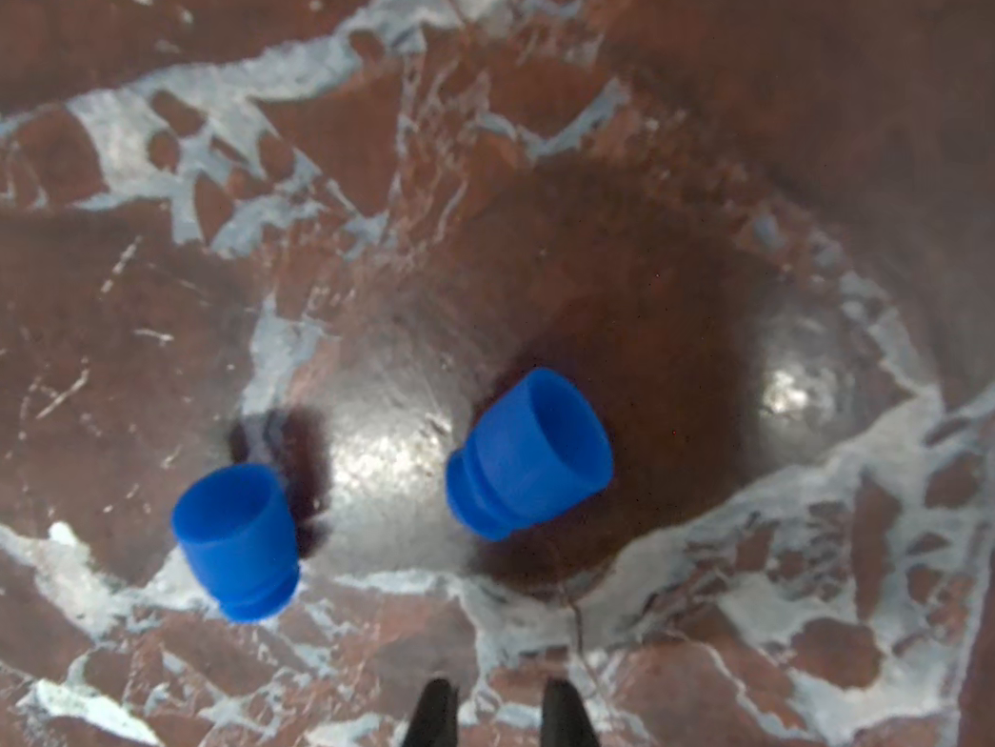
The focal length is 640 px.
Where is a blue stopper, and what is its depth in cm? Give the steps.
Pixel: (233, 524)
Opposite edges: (214, 472), (265, 619)
Apparent size = sqrt((265 - 214)**2 + (619 - 472)**2) = 156 px
Actual size ~ 2.2 cm
Distance from the camera = focal length * actual size / apparent size = 640 * 2.2 / 156 = 9.0 cm
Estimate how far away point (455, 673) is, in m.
0.112
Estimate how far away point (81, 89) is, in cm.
8.4
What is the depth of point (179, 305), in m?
0.093
